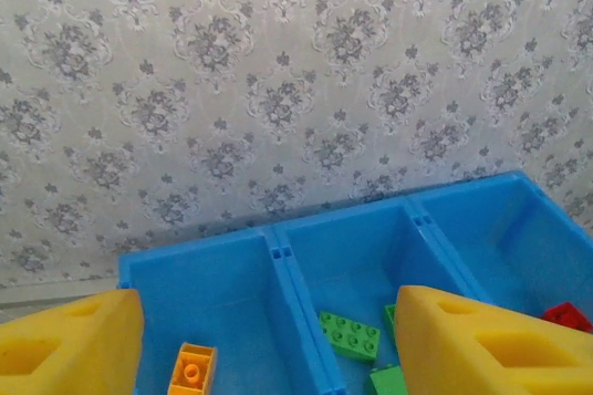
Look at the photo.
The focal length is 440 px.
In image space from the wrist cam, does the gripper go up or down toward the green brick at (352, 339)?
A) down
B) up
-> A) down
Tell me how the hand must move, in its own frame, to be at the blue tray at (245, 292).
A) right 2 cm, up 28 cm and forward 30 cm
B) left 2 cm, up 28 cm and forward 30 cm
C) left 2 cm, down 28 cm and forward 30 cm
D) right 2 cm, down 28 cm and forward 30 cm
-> C) left 2 cm, down 28 cm and forward 30 cm
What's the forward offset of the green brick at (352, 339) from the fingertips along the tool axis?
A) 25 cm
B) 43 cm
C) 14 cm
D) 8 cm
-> A) 25 cm
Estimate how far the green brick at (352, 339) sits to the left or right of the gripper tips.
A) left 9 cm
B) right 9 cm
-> B) right 9 cm
